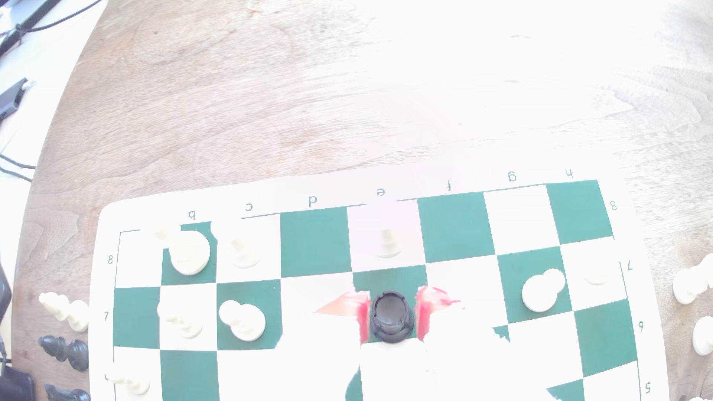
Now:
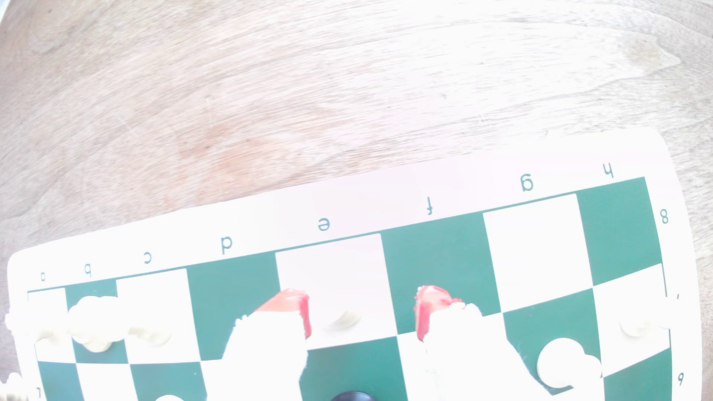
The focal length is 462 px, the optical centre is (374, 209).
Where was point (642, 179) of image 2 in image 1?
[595, 181]
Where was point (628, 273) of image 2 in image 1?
[585, 238]
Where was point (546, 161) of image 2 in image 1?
[525, 165]
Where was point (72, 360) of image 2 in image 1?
[158, 284]
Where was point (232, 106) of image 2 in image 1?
[322, 119]
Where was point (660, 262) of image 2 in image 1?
[611, 235]
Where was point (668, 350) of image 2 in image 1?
[626, 300]
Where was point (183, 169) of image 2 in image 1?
[283, 154]
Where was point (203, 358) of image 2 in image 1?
[283, 276]
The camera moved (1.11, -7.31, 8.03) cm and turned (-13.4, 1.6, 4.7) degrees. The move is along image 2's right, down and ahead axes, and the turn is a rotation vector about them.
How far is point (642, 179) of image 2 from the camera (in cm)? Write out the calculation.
Match in image 1: (595, 181)
Lens distortion: too large to triangulate
Depth by eye ≈ 16.0 cm
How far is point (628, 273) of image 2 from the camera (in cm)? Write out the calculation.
Match in image 1: (585, 238)
Lens distortion: too large to triangulate
Depth by eye ≈ 15.2 cm
